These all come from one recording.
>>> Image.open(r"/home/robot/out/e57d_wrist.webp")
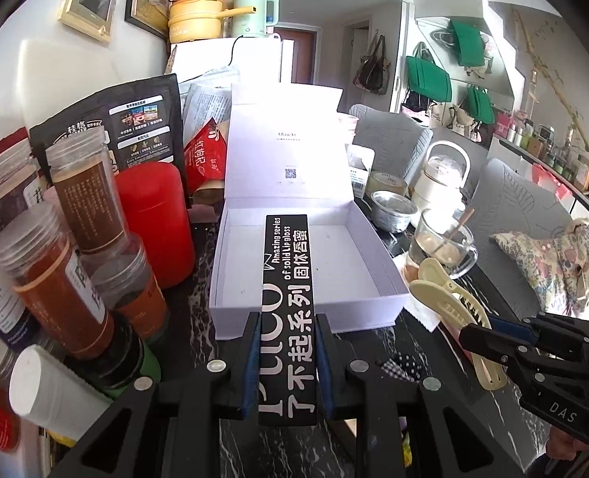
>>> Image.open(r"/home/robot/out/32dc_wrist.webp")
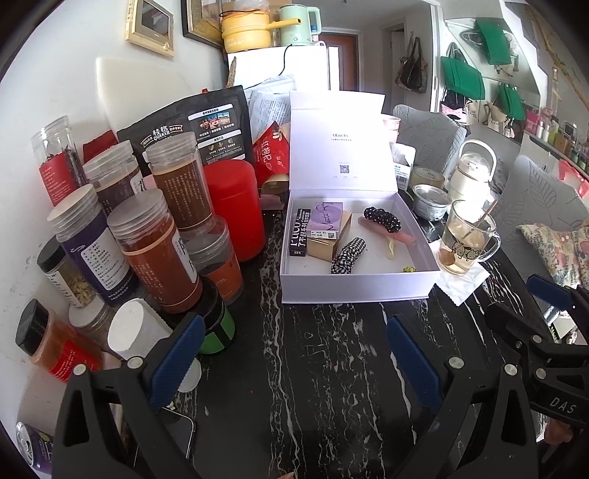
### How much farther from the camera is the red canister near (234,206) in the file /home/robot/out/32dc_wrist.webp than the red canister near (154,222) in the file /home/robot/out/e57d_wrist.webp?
66 mm

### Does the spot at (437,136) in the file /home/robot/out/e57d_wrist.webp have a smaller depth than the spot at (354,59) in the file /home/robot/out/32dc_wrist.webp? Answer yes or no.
Yes

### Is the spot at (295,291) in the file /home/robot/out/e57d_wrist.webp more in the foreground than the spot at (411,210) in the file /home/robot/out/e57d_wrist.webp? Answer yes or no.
Yes

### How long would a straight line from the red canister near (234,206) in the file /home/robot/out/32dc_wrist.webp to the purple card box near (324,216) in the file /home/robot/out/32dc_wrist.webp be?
147 mm

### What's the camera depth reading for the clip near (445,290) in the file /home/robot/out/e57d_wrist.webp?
128 mm

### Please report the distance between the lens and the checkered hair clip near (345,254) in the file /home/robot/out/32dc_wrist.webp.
333 mm

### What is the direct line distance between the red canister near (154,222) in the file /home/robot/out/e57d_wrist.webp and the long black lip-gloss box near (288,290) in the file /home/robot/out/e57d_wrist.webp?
198 mm

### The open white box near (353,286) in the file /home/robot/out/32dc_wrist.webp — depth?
284 mm

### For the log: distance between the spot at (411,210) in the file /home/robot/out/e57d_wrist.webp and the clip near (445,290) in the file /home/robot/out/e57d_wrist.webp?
370 mm

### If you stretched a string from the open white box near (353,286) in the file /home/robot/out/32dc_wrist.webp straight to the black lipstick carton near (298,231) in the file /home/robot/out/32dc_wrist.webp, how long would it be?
153 mm

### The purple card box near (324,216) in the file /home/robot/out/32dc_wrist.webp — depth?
363 mm

